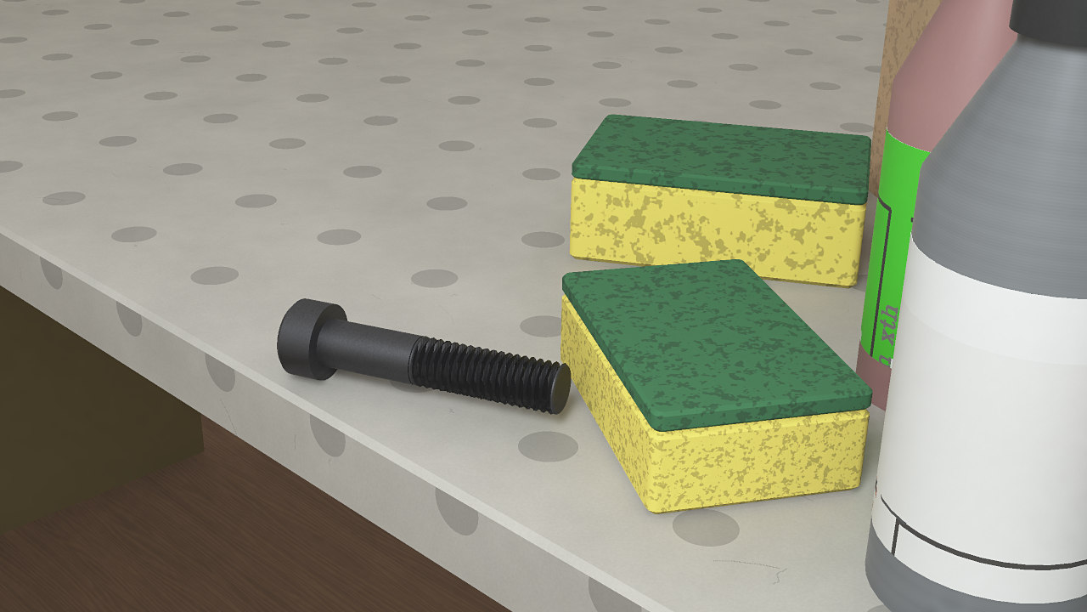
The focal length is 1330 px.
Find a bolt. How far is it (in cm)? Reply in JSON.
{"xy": [414, 359], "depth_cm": 40.7}
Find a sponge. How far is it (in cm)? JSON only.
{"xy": [711, 386], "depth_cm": 35.9}
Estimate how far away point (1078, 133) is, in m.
0.266
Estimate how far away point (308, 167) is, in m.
0.622
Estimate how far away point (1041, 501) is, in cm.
29.1
